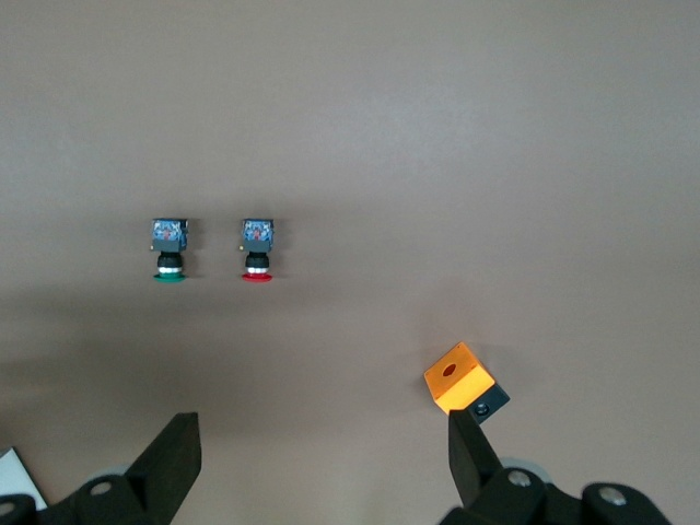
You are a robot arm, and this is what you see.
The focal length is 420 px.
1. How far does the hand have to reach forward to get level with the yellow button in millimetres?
345 mm.
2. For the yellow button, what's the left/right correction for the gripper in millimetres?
Right 144 mm.
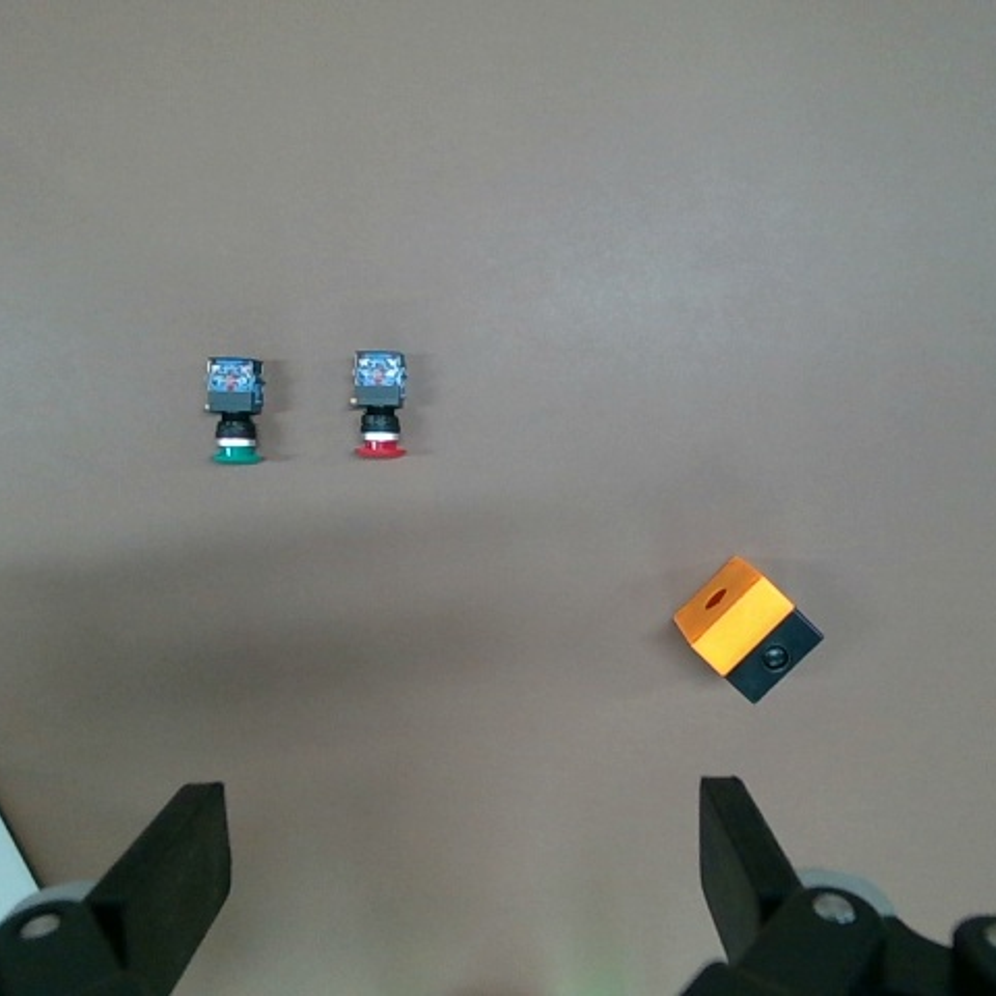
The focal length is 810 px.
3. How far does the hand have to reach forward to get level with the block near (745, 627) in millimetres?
398 mm.
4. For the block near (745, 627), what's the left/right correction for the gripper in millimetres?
Right 177 mm.
